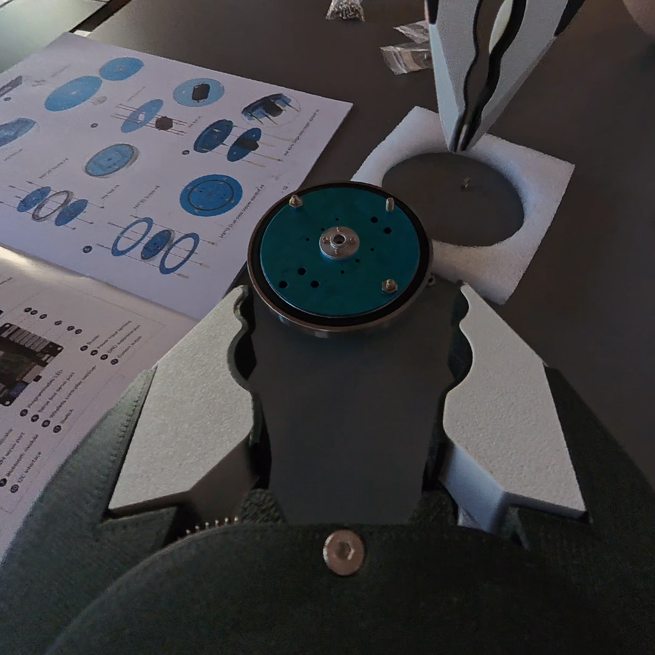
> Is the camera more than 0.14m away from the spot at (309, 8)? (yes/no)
yes
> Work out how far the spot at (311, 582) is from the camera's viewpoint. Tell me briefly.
Looks like 0.049m.
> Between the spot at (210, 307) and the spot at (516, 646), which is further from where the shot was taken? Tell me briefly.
The spot at (210, 307) is further away.
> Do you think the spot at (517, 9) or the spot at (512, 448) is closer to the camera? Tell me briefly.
The spot at (512, 448) is closest.
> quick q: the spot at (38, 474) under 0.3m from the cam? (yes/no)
yes
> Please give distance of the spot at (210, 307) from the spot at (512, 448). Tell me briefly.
Just about 0.162m.
